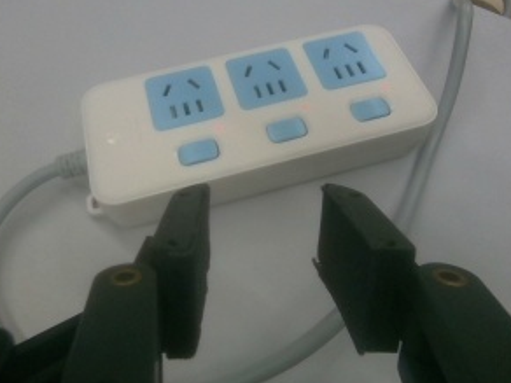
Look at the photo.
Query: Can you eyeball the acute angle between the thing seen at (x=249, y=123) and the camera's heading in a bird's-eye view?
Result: around 70 deg
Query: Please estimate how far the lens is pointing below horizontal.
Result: around 64 deg
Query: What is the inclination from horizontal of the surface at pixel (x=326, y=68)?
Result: around 1 deg
